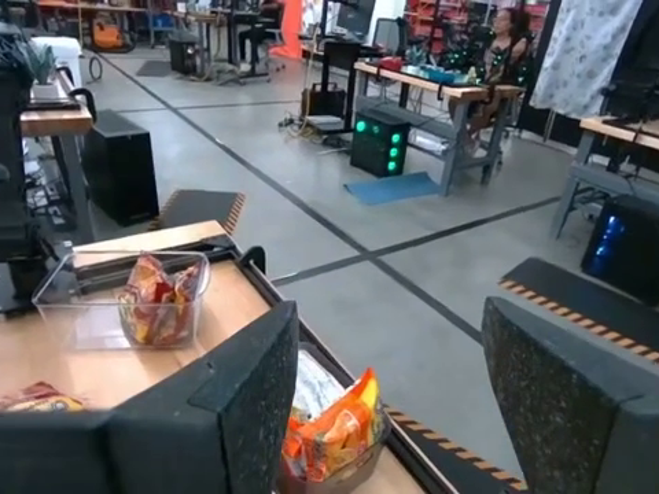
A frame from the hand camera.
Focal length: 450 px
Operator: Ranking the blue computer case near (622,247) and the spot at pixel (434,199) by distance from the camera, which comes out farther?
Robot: The spot at pixel (434,199).
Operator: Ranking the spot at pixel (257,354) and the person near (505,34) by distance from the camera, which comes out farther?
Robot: The person near (505,34).
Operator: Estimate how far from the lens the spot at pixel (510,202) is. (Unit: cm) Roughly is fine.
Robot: It's 341 centimeters away.
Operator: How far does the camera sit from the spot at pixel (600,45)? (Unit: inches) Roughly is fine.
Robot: It's about 153 inches away.
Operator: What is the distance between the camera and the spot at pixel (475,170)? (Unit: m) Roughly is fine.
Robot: Approximately 3.91 meters.
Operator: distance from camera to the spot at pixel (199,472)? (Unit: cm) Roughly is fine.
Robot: The spot at pixel (199,472) sits about 5 centimeters away.
